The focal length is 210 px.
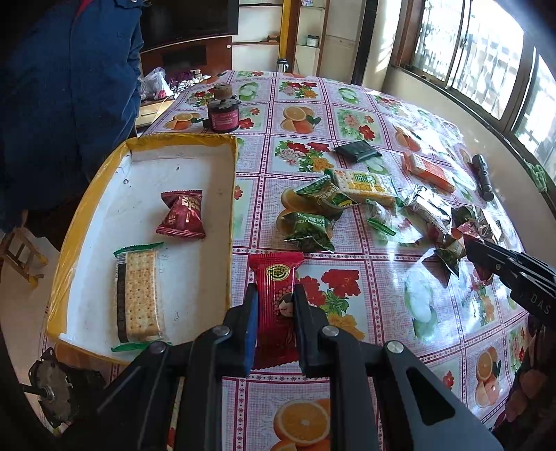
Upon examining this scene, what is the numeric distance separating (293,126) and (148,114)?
2.11 m

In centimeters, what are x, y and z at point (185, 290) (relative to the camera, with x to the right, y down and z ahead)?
(-8.5, 5.2, 18.5)

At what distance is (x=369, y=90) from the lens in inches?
18.04

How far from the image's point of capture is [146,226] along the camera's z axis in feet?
0.73

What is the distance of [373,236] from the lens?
23.8 cm

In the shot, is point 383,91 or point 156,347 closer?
point 156,347

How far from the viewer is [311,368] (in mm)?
65

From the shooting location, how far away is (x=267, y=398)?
13.6 centimetres

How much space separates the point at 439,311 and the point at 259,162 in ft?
1.03

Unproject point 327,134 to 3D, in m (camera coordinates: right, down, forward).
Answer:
(0.100, -0.194, 0.372)

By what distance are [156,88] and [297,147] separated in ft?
7.13

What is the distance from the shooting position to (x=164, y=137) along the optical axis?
10.61 inches

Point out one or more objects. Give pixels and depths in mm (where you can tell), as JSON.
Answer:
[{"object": "black flashlight", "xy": [484, 177]}, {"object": "green-edged cracker pack", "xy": [139, 295], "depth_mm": 157}, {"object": "dark red pouch", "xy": [182, 215], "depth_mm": 203}, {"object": "yellow-rimmed tray", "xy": [228, 194]}, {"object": "dark jar", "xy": [223, 116], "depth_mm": 329}]

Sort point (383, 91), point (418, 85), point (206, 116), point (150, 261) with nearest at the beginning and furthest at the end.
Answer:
1. point (150, 261)
2. point (206, 116)
3. point (418, 85)
4. point (383, 91)

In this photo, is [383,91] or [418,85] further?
[383,91]

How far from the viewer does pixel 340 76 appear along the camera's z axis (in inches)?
66.64

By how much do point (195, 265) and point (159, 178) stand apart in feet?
0.52

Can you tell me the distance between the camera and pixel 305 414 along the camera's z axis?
12.8cm
